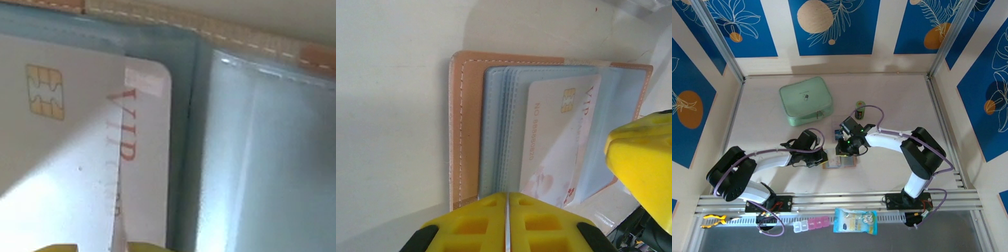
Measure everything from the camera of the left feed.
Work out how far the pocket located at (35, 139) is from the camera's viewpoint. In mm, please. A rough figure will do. 109 mm
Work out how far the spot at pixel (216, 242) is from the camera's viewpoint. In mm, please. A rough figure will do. 105 mm
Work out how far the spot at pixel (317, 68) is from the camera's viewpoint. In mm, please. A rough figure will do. 85 mm
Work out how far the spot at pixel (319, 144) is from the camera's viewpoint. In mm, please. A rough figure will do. 88 mm
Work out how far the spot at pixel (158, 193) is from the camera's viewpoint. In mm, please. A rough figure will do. 103 mm
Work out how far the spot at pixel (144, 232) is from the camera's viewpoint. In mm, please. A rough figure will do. 109 mm
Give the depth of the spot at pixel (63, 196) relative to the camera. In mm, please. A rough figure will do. 113 mm
